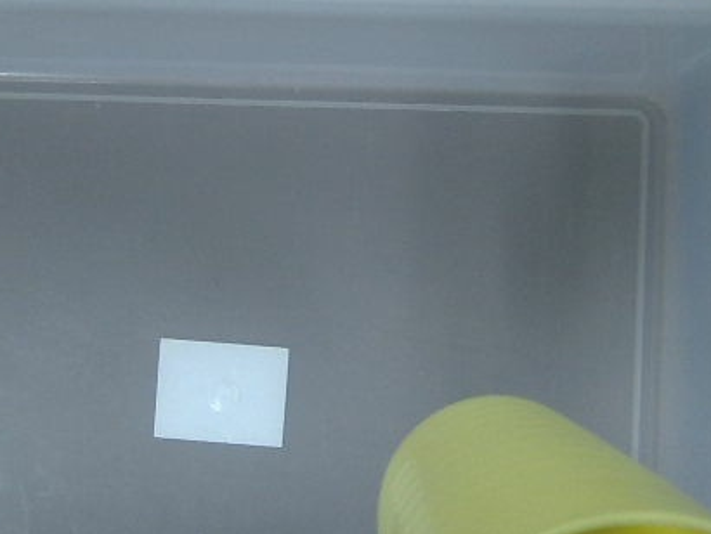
1. Estimate the distance between the camera and the spot at 330,177. Round it.
28 centimeters
2. What's the camera-distance offset of the spot at 373,533 beyond the spot at 545,432? Round it.
8 centimeters
3. Say the depth of the spot at 645,245. Round it.
28 centimeters
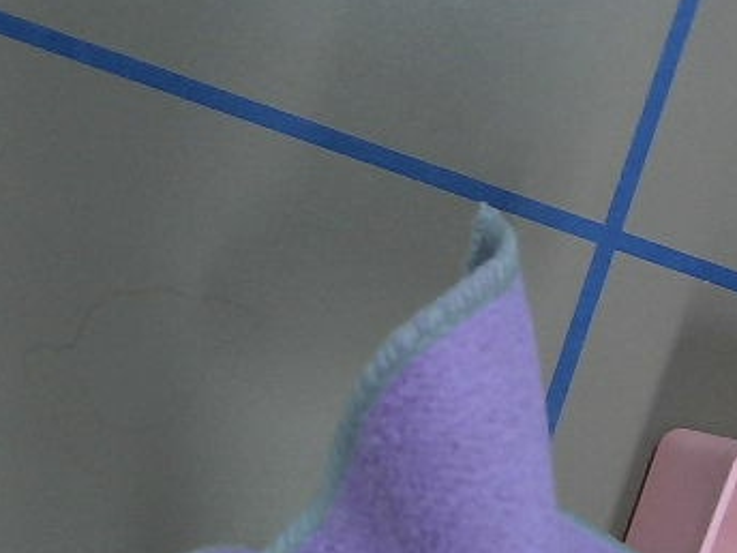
4. Estimate the distance between the camera and the spot at 515,193. Round it.
49 centimeters
5. Say the depth of the spot at 401,206. Round it.
48 centimeters
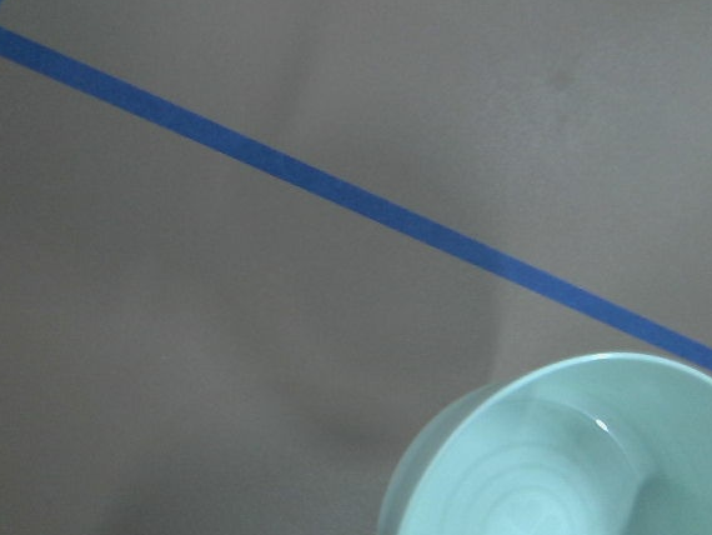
6. Estimate the distance between the camera and the spot at 608,423. Round it.
21 centimeters
7. Say the depth of the spot at 417,39. Round it.
25 centimeters
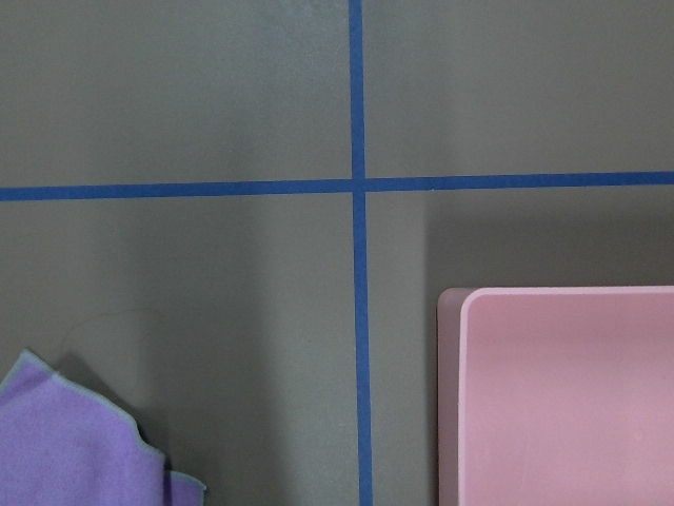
8. Estimate the distance between the camera and the spot at 612,413. Round it.
37 centimeters
9. Say the depth of the spot at 552,482. Round it.
37 centimeters
